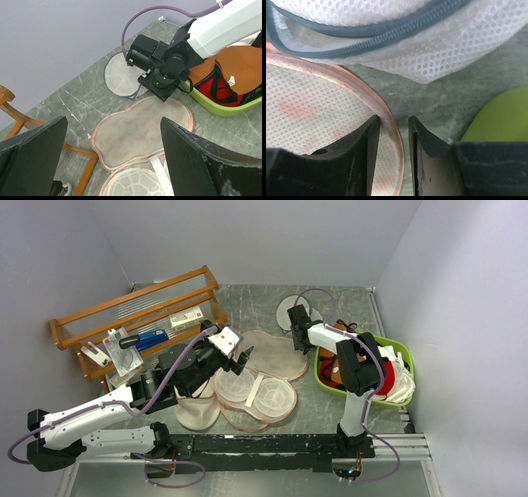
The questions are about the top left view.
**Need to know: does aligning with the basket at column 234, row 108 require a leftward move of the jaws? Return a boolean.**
False

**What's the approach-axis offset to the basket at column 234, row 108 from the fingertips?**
7 inches

